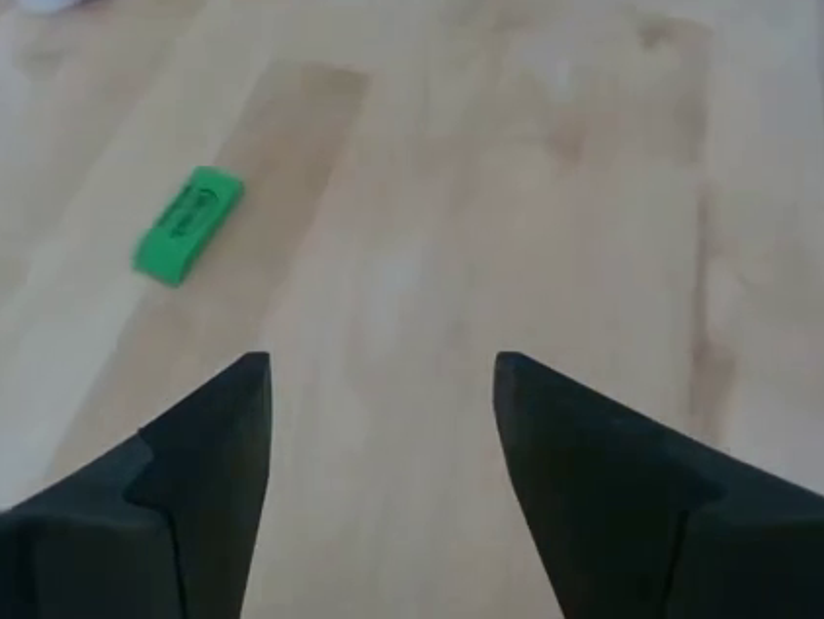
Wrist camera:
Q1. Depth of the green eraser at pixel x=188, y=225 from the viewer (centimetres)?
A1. 23.5 centimetres

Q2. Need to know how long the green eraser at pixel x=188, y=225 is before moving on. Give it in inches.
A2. 2.0 inches

